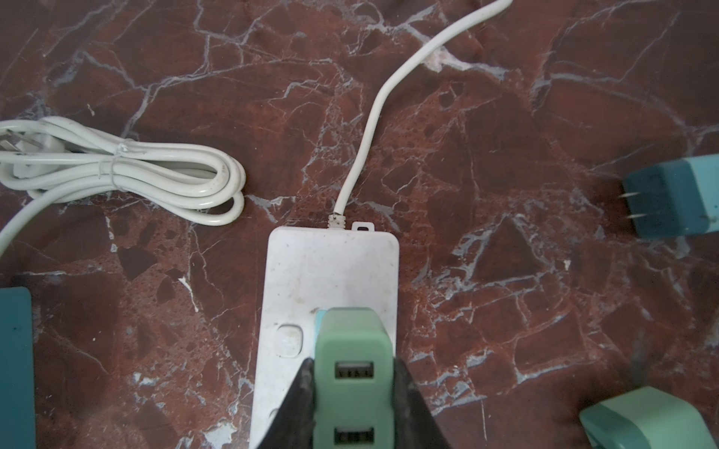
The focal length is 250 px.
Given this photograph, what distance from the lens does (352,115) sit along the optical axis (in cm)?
19.2

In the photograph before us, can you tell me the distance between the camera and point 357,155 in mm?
175

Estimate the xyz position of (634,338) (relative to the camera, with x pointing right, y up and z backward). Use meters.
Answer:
(0.178, -0.066, -0.158)

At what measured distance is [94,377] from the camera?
0.591 feet

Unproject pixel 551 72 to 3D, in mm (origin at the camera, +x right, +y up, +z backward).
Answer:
(147, 105, -185)

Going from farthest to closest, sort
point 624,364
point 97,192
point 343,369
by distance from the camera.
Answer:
point 97,192 > point 624,364 > point 343,369

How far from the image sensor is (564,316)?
16.3cm

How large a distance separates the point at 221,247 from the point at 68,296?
12.2 centimetres

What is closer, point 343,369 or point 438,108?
point 343,369

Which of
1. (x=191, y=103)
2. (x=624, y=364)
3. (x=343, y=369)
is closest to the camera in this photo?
(x=343, y=369)

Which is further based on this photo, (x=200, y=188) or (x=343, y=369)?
(x=200, y=188)

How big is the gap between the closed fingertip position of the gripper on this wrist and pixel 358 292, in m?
0.053

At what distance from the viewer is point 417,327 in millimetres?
168

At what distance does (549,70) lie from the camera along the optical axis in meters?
0.185

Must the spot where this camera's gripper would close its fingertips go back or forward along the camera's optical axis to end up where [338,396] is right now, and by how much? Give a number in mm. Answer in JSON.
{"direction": "back", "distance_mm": 19}

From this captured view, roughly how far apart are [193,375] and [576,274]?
0.266 metres

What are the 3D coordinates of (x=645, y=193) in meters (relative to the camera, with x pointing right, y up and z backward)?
(0.182, 0.019, -0.156)

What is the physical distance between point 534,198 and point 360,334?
161 mm

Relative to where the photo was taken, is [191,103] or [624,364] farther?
[191,103]

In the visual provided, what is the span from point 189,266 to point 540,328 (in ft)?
0.800

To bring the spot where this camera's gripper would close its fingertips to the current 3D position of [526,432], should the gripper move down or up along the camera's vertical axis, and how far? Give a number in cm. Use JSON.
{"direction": "down", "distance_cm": 6.9}

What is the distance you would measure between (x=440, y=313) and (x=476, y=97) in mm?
148

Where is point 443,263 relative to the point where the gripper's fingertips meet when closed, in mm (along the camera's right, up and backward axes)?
(65, 26, -78)

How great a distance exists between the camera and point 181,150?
174mm

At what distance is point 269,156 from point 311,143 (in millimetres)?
33

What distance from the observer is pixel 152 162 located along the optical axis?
6.96 inches

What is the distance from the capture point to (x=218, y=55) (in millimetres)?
207
